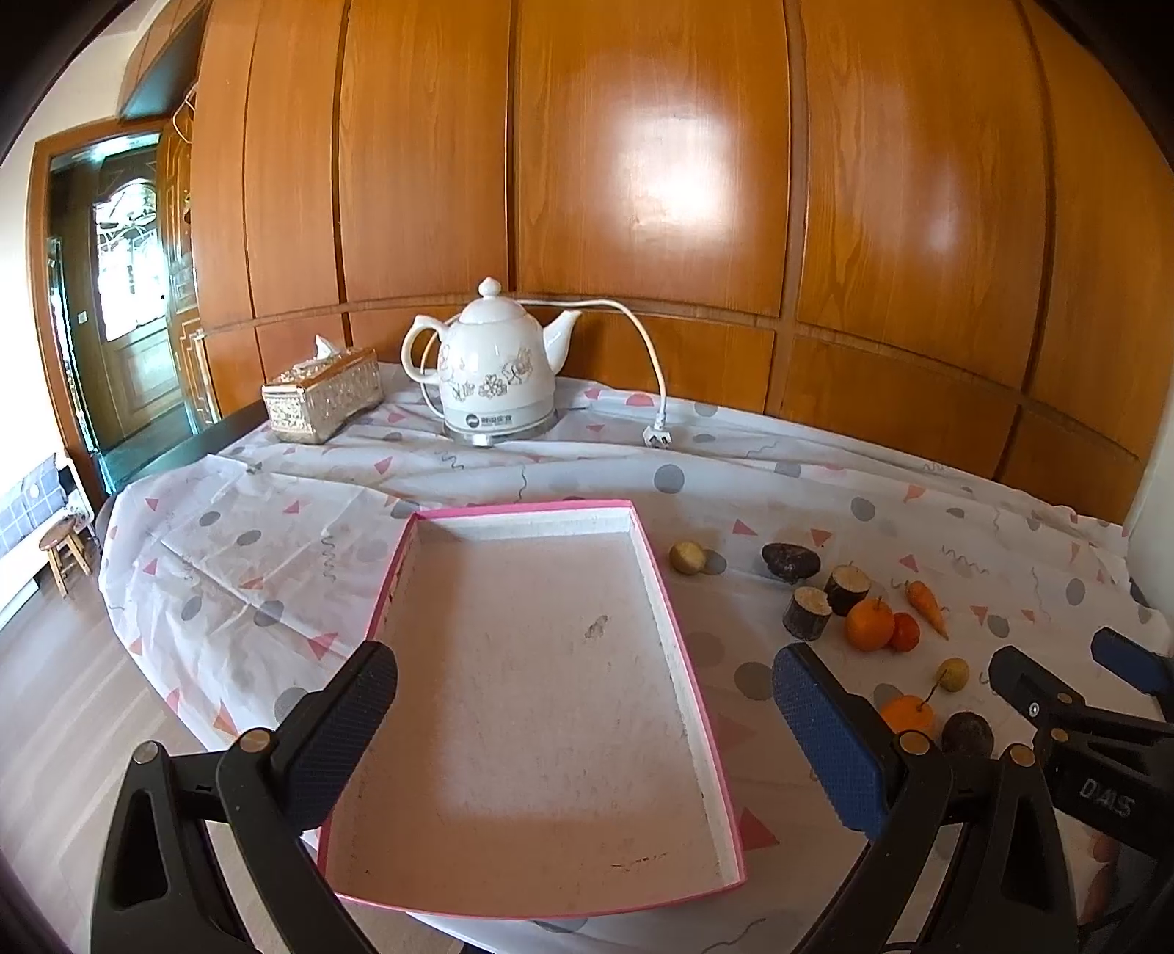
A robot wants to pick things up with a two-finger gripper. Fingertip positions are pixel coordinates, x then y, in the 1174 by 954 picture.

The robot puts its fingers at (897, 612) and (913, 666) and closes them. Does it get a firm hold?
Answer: Yes

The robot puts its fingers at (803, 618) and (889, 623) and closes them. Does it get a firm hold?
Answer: No

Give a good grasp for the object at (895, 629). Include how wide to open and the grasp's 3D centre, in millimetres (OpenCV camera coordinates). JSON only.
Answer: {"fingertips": [[840, 638], [921, 638]], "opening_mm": 80, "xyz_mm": [224, 96, 273]}

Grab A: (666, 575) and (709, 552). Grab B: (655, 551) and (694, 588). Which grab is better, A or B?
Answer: A

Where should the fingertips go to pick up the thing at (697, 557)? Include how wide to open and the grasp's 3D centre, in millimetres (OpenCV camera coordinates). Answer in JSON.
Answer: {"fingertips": [[663, 566], [708, 557]], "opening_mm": 39, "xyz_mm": [80, 40, 346]}

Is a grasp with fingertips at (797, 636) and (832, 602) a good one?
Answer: No

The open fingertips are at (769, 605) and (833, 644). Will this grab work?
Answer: Yes

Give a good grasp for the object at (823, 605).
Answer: [[774, 602], [836, 633]]

